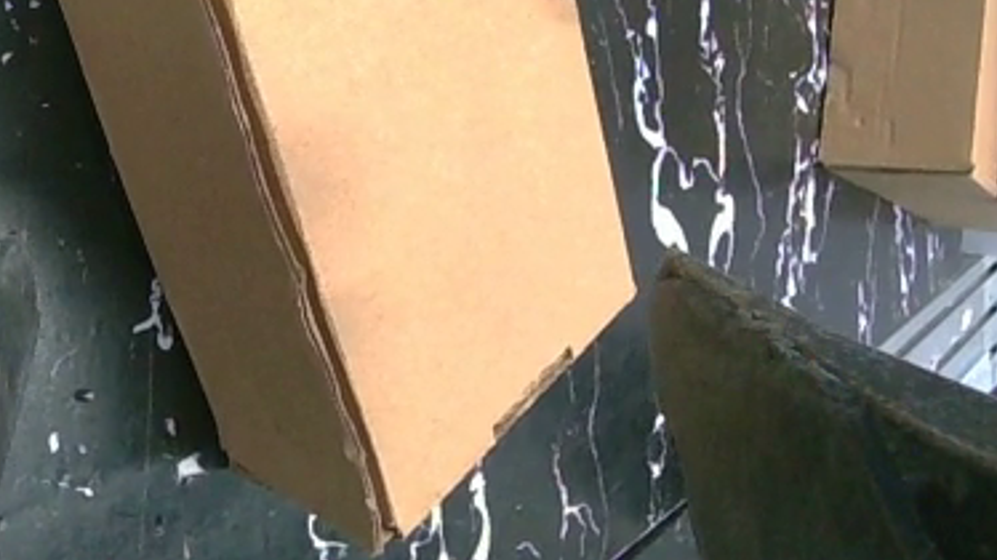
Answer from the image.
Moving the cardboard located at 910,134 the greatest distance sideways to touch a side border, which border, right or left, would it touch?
left
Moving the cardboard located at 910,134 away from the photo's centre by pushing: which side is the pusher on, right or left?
left
